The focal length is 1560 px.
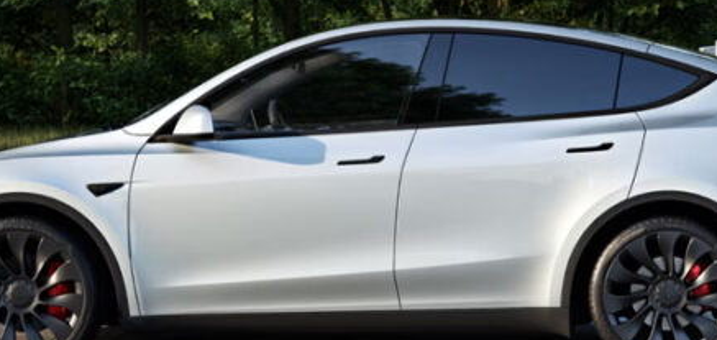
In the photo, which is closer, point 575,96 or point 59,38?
point 575,96

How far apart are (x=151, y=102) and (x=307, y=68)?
27.6 m

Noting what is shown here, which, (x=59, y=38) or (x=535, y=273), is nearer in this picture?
(x=535, y=273)

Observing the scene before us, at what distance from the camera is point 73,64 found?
32780 mm

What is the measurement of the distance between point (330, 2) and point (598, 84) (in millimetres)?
31325

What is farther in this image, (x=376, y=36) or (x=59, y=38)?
(x=59, y=38)

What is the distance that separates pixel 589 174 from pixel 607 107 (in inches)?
13.5

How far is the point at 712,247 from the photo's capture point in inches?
269

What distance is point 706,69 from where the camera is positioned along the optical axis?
23.1 ft

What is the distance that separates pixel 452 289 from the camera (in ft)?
23.0

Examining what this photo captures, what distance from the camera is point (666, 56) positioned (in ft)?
23.3

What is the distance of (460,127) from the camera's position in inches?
279

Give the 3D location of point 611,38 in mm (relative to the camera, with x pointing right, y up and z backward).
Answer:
(1178, 613, -7239)

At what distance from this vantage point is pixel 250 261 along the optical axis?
7134 mm

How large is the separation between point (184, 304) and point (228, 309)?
210 millimetres

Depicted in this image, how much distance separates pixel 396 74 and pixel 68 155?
5.14 ft

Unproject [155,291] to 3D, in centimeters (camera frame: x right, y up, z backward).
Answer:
(-93, -56, -722)

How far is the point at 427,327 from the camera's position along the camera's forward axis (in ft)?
23.4

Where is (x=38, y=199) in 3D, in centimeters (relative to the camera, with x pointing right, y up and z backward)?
(-146, -14, -728)

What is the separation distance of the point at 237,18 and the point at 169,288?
42.1 meters

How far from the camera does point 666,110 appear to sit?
274 inches
